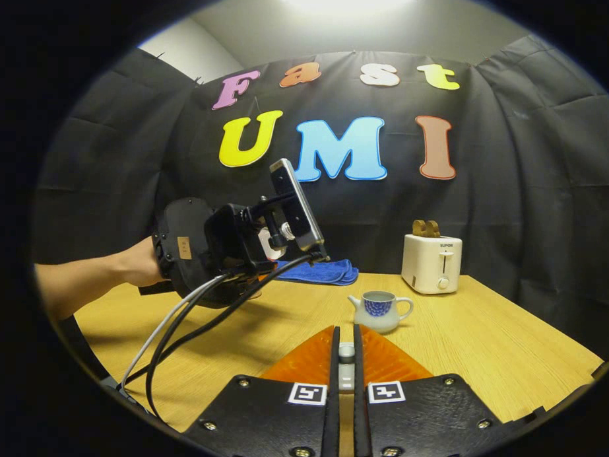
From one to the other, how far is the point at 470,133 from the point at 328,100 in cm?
63.1

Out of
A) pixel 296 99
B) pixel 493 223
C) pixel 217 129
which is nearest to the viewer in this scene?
pixel 493 223

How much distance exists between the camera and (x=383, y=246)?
686mm

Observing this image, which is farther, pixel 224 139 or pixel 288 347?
pixel 224 139

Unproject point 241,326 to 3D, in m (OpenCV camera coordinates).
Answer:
(-0.120, 0.193, 0.325)

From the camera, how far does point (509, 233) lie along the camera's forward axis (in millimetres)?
461

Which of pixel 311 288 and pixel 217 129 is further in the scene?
pixel 217 129

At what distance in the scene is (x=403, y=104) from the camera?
26.01 inches

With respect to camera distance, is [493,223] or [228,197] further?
[228,197]

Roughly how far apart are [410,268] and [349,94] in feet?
2.742

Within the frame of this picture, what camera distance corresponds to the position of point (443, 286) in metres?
0.406

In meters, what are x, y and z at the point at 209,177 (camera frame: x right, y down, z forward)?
(-0.443, -0.259, 0.868)

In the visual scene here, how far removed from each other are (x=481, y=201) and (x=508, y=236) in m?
0.184

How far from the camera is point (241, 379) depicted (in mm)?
68

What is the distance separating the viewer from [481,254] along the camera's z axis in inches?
21.56

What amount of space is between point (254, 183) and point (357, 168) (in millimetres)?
406

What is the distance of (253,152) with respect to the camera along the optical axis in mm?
812

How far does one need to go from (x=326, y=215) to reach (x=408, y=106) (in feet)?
2.062

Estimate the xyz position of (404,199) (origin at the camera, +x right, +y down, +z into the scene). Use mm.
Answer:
(344, -117, 660)

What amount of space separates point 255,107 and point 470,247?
1.170 meters

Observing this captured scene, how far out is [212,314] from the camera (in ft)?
1.192

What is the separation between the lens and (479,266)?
1.803 ft

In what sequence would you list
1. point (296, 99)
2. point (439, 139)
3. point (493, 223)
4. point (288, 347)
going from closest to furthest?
point (288, 347) < point (493, 223) < point (439, 139) < point (296, 99)
